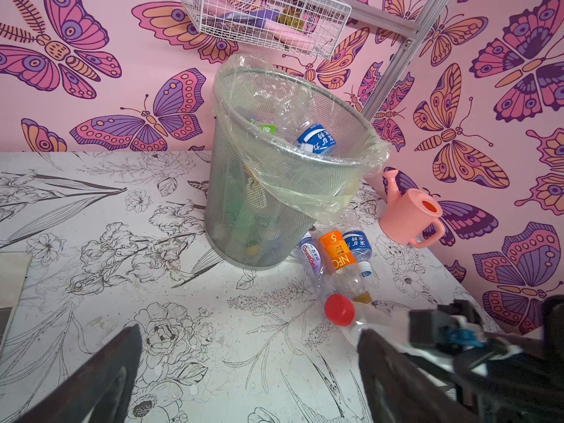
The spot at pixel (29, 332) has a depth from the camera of 285 mm.
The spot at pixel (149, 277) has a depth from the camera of 394 mm.
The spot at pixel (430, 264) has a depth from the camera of 714 mm.
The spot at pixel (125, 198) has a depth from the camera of 474 mm.
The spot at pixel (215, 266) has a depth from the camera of 459 mm.
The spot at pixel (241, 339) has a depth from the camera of 394 mm.
